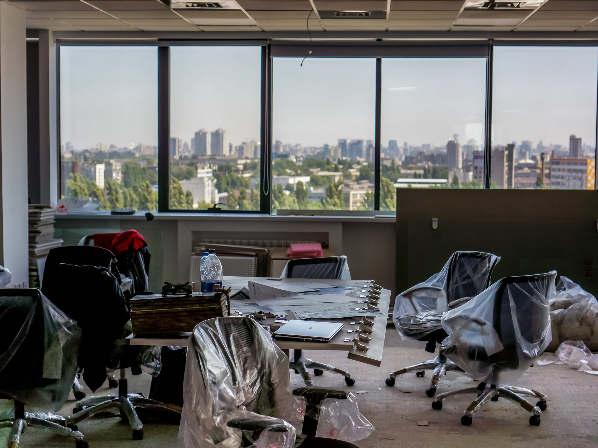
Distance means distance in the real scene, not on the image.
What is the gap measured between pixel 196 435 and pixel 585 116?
575 centimetres

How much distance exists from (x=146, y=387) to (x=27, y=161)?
10.9 ft

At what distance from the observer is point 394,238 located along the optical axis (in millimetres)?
6499

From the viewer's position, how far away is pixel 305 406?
8.48 ft

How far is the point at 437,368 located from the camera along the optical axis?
4.38 meters

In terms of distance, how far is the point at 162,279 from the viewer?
6.58 meters

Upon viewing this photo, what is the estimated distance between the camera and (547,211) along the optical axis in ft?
20.0

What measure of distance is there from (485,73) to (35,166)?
481 cm

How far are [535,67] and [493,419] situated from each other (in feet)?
13.4

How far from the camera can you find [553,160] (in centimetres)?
660

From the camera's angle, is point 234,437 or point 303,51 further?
point 303,51

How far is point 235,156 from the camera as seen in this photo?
684 cm

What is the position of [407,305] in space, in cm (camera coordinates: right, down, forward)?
(77, 58, 453)

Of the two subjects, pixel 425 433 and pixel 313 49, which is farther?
pixel 313 49

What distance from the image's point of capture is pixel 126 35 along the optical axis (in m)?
6.64

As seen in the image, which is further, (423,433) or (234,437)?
(423,433)

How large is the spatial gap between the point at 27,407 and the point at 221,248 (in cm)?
301

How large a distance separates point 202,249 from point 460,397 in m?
3.13

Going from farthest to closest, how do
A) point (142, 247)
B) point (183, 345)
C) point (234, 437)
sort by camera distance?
point (142, 247) → point (183, 345) → point (234, 437)

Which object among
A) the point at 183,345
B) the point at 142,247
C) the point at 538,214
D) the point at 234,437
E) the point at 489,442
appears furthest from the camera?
the point at 538,214

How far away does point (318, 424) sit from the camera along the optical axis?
9.57 feet

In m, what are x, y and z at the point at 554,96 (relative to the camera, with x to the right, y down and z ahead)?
(2.64, -1.32, 6.57)

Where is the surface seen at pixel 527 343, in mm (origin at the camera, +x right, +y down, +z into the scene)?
(1288, 675, 3582)
